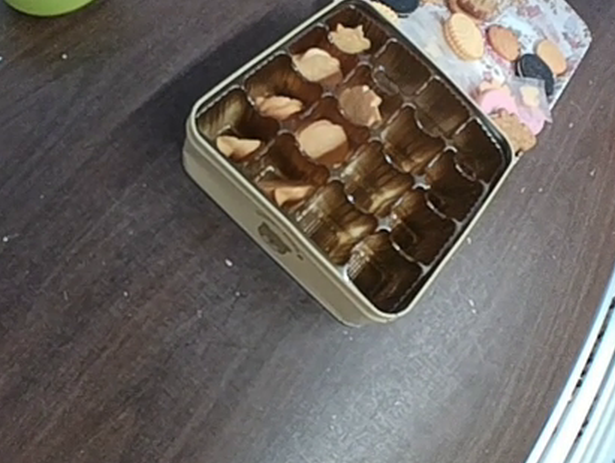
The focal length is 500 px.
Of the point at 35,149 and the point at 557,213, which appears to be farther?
the point at 557,213

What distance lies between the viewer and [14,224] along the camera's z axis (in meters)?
0.295

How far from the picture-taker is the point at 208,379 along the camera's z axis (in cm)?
30.9

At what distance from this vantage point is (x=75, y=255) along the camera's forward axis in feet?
0.993

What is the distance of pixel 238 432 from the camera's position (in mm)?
306

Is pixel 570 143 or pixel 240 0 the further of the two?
pixel 570 143

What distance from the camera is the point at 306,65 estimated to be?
34.5 cm

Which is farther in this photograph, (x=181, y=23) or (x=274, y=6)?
(x=274, y=6)

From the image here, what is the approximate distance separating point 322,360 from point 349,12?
257mm

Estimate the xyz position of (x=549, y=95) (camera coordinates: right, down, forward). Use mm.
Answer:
(244, -138, 457)

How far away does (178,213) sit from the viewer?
0.331 m

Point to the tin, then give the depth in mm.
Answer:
(346,174), 339 mm

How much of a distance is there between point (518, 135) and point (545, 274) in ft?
0.412

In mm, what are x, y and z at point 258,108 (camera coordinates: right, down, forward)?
(-32, -81, 324)

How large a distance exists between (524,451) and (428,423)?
10.1 cm

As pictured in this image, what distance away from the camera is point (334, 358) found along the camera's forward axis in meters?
0.338

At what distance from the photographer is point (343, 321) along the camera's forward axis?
33.6 cm

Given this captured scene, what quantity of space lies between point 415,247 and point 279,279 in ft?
0.310
